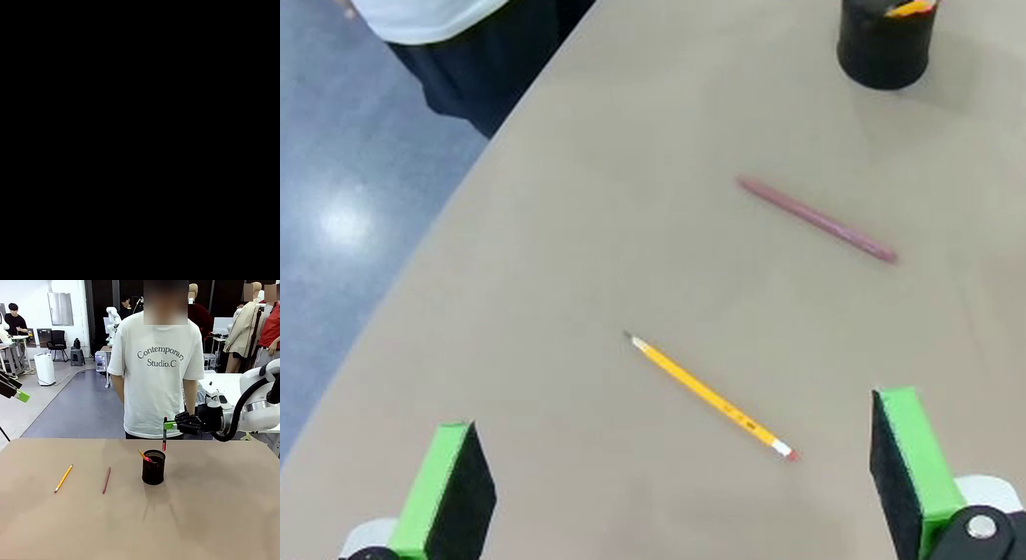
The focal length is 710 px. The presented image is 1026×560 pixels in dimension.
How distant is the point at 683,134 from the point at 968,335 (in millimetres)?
288

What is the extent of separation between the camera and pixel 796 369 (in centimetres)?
51.5

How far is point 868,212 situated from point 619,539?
31.7 cm

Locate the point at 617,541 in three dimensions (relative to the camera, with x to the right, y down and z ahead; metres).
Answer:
(-0.027, 0.193, 0.500)

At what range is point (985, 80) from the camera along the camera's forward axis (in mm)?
556

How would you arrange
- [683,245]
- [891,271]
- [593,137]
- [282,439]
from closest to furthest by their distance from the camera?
[891,271] < [683,245] < [593,137] < [282,439]

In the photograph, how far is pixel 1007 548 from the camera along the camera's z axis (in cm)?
8.9

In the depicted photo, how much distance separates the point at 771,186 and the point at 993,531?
0.489 m

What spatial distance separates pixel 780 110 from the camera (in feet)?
1.923

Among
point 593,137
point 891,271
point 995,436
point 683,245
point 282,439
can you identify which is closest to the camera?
point 995,436

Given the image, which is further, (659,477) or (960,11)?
(960,11)

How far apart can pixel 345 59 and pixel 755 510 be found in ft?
6.720

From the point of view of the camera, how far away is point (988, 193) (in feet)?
1.725

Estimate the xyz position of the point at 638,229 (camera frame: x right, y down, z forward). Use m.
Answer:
(-0.012, -0.041, 0.577)

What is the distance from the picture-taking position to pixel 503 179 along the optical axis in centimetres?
61.8

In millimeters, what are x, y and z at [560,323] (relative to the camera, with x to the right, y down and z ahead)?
(-74, 35, 564)

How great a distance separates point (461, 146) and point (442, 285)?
51.83 inches

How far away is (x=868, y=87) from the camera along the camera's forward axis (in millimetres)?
577

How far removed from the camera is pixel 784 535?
1.570 feet

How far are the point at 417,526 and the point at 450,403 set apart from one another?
1.540 feet

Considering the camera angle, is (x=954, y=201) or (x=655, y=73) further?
(x=655, y=73)

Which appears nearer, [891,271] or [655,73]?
[891,271]

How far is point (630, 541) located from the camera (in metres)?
0.498
